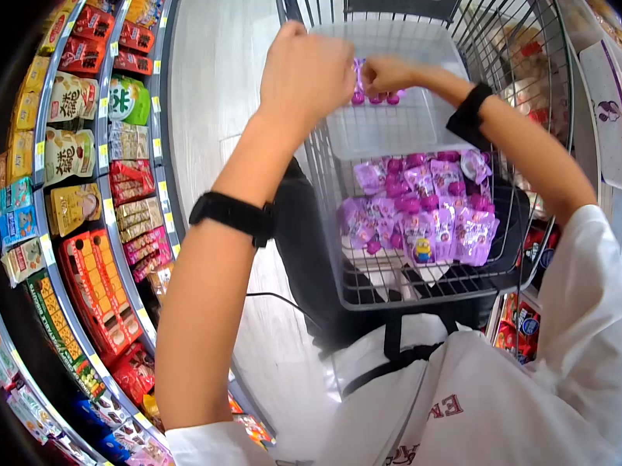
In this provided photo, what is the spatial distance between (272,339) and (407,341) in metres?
1.036

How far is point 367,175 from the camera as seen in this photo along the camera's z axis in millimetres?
508

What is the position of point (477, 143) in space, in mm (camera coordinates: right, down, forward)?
(226, -129, 256)

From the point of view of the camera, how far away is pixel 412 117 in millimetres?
505

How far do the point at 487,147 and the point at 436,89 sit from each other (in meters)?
0.107

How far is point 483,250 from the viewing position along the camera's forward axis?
35.0 centimetres

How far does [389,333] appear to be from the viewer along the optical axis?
0.415 metres

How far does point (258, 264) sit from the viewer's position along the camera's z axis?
3.596 feet

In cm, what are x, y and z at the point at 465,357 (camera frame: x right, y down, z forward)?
(18.2, 14.9, 21.5)

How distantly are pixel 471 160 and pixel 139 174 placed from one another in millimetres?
1099

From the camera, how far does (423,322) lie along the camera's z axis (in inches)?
16.60

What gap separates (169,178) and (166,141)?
19.8 centimetres

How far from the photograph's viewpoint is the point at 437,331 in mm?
405

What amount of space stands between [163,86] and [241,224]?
1.240 metres

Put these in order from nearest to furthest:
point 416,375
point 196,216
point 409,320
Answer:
point 196,216
point 416,375
point 409,320

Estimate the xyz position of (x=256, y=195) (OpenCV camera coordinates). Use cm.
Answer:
(-3.9, -2.7, 16.8)

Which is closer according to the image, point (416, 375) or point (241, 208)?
point (241, 208)

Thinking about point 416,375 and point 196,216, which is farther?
point 416,375

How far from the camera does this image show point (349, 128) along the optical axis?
51.7cm

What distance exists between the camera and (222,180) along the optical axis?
0.579 feet

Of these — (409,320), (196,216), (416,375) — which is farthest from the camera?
(409,320)

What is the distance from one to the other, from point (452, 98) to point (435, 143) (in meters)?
0.278
